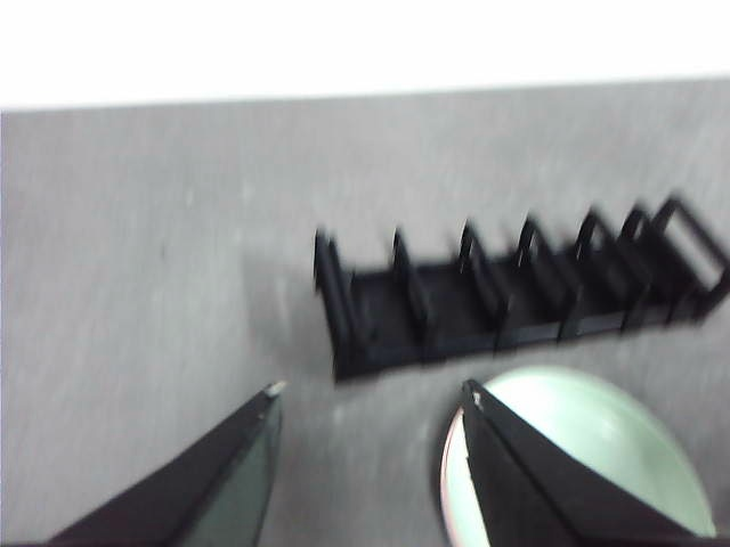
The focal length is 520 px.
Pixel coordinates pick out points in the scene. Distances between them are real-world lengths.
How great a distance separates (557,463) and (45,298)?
20.87 inches

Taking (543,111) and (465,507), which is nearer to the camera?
(465,507)

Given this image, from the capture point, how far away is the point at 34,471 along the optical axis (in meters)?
0.391

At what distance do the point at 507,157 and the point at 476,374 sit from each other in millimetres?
349

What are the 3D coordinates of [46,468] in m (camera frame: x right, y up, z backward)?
(-0.248, -0.148, -0.393)

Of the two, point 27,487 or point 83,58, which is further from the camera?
point 83,58

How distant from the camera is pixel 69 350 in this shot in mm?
458

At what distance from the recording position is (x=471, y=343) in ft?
1.583

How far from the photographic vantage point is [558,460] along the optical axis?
0.278ft

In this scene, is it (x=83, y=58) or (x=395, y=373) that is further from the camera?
(x=83, y=58)

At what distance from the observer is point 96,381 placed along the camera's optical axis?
443 millimetres

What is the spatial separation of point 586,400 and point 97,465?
1.362 ft

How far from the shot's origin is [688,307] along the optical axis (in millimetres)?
530

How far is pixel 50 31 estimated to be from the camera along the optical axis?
61.4 centimetres

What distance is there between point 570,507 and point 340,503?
0.363m

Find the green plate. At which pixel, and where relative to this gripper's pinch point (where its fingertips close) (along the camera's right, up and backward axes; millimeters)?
(605, 446), offset (200, -120, -329)

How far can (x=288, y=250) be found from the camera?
56.3 centimetres

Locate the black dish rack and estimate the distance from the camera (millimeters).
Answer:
[502, 302], 459 millimeters

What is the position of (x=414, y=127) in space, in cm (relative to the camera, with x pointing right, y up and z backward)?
(5.8, 20.9, -73.4)
